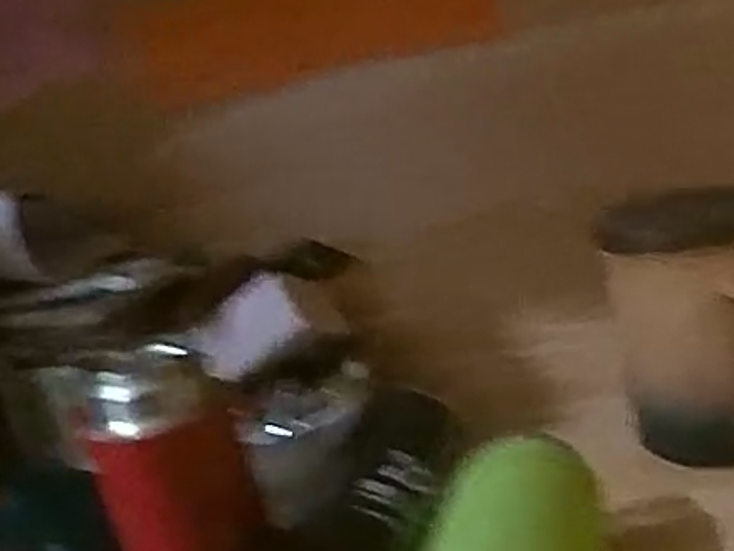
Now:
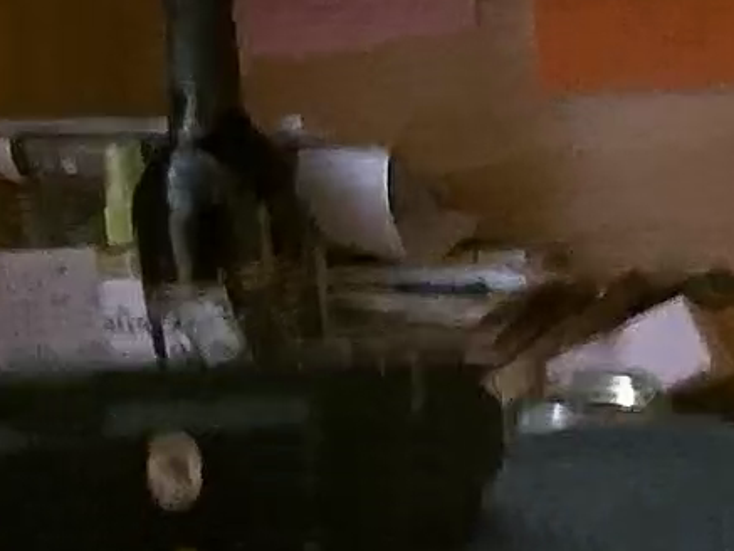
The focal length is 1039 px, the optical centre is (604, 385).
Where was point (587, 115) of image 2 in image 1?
[195, 127]
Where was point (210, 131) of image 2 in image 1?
out of view
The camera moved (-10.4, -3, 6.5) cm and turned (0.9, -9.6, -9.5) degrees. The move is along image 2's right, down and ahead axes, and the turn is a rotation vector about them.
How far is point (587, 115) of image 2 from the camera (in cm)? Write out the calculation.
In image 1: (195, 127)
Lens distortion: too large to triangulate
Estimated depth ≈ 51.4 cm
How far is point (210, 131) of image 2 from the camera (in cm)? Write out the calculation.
In image 1: out of view, so can't triangulate
Estimated depth ≈ 37.4 cm
